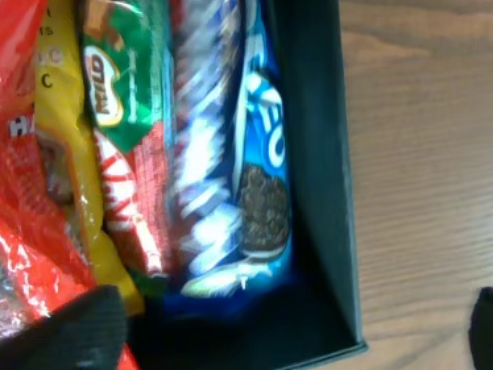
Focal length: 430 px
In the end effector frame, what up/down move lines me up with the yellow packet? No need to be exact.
0.01 meters up.

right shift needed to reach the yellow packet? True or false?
False.

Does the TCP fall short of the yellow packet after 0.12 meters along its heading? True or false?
False.

